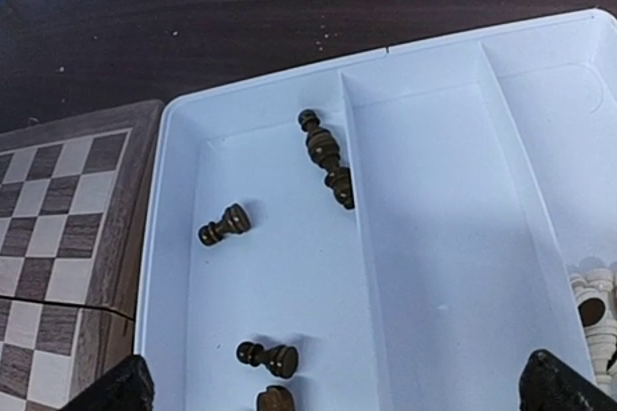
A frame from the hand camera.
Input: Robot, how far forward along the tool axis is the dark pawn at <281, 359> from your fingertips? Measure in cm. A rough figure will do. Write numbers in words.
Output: seven centimetres
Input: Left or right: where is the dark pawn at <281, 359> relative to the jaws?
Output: left
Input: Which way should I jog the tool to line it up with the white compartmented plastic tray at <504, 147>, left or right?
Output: right
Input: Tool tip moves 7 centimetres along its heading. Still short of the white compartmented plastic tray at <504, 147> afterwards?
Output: yes
